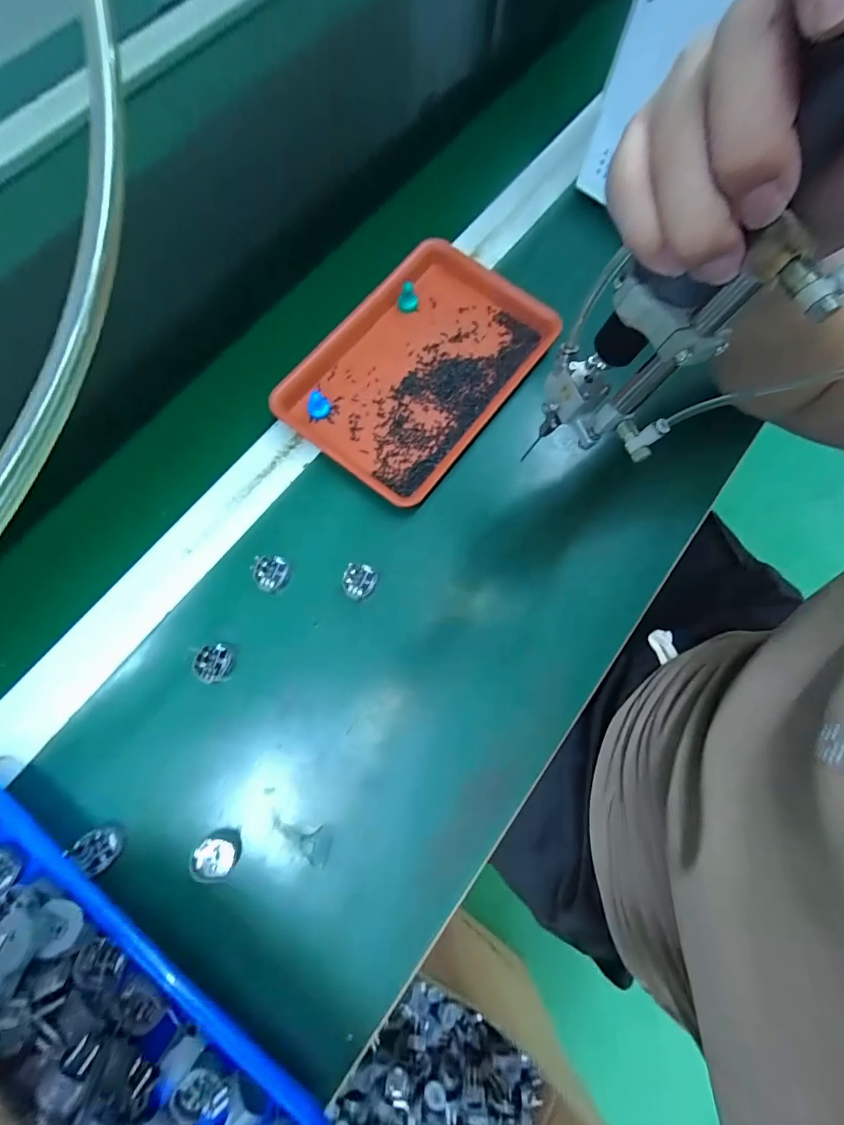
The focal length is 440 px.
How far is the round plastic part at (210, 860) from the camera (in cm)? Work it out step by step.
Edges: (190, 860), (236, 860)
Physical span: about 3.2 cm
Apparent span = 236 - 190 = 46 px
Depth = focal length * physical span / apparent span = 440 * 3.2 / 46 = 30.6 cm
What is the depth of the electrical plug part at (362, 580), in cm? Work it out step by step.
Edges: (359, 563), (359, 600)
Physical span: about 2.9 cm
Apparent span = 600 - 563 = 37 px
Depth = focal length * physical span / apparent span = 440 * 2.9 / 37 = 34.5 cm
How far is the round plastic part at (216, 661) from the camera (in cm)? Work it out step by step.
Edges: (192, 663), (234, 663)
Physical span: about 3.1 cm
Apparent span = 234 - 192 = 42 px
Depth = focal length * physical span / apparent span = 440 * 3.1 / 42 = 32.5 cm
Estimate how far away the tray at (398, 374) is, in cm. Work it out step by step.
Edges: (492, 272), (335, 463)
Physical span: about 21.6 cm
Apparent span = sqrt((492 - 335)^2 + (463 - 272)^2) = 247 px
Depth = focal length * physical span / apparent span = 440 * 21.6 / 247 = 38.5 cm
